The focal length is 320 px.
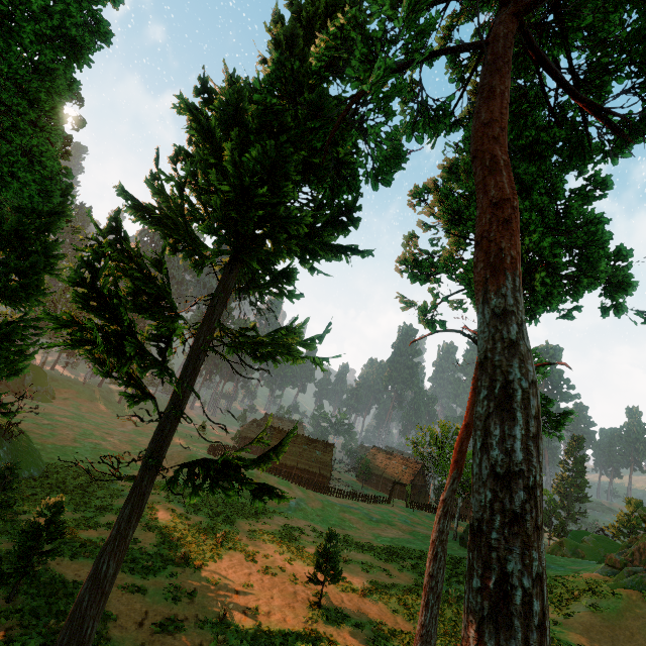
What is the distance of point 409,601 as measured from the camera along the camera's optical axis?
1933 cm

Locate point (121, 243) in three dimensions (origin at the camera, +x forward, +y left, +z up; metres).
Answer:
(11.14, 6.95, 2.73)

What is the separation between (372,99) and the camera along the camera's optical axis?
27.2ft

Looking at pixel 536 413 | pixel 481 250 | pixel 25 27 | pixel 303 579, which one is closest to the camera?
pixel 536 413

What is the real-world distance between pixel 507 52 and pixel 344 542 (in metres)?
34.6

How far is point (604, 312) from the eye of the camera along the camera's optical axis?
1457 cm

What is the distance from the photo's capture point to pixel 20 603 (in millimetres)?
11992

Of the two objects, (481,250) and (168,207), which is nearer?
(481,250)

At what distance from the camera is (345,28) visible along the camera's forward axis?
10.6 m

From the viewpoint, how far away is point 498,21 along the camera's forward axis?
9359 millimetres

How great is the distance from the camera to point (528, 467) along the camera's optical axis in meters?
4.41

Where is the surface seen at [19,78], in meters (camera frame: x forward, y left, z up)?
(8.98, 8.43, 6.80)

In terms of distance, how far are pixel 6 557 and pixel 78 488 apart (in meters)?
12.6

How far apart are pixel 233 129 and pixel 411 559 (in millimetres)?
33261

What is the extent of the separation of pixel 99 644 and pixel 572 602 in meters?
26.0

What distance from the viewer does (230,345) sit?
40.5 ft

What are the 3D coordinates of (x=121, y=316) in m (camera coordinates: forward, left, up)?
(8.43, 5.26, 0.17)

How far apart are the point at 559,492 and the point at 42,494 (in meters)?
89.9

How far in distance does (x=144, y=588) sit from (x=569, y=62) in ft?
95.8

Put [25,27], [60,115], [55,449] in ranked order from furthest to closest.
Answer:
[55,449] > [60,115] > [25,27]

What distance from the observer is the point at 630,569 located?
69.8ft

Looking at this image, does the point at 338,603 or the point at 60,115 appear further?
the point at 338,603
